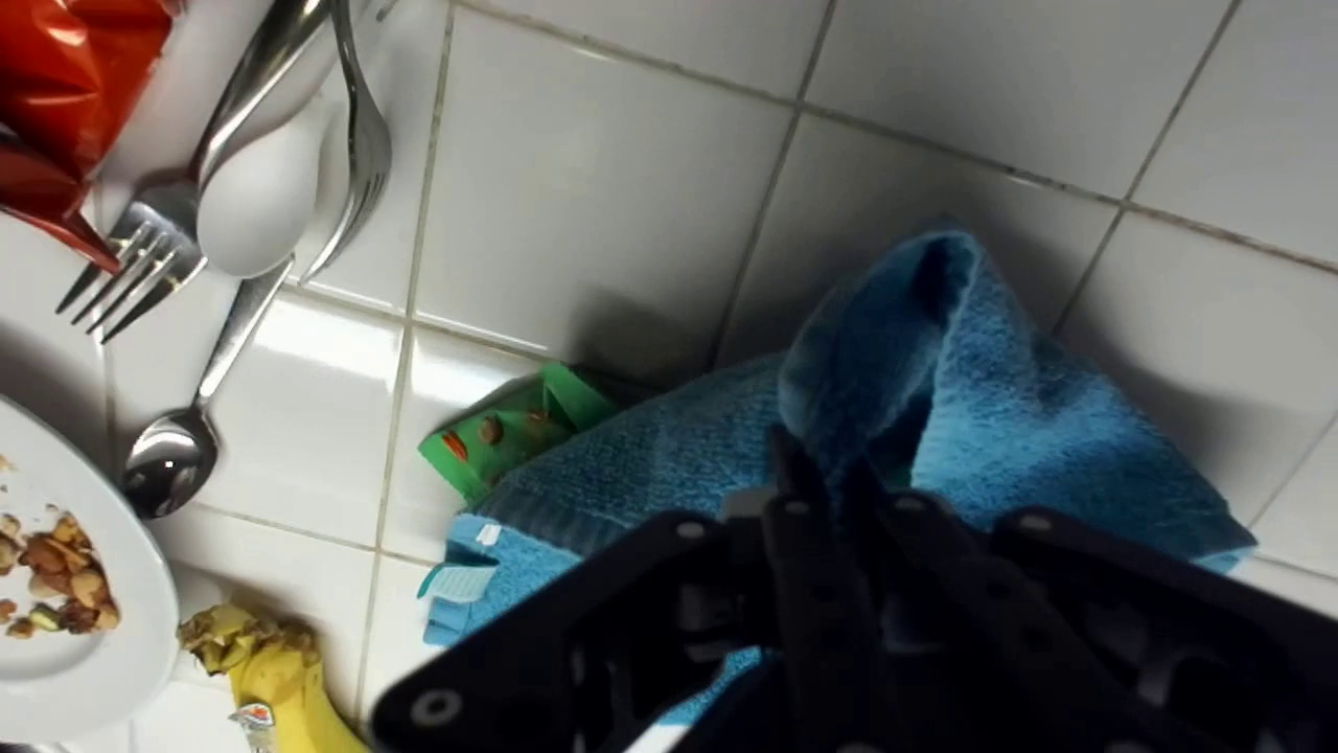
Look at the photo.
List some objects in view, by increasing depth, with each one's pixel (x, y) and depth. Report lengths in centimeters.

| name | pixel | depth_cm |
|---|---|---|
| red shiny bag | [72, 72] | 23.1 |
| metal fork | [369, 143] | 23.7 |
| white plastic spoon | [259, 202] | 25.8 |
| metal fork | [159, 252] | 26.7 |
| green snack packet | [500, 434] | 27.7 |
| metal spoon | [175, 456] | 30.0 |
| yellow banana | [275, 671] | 33.5 |
| white plate | [53, 687] | 35.6 |

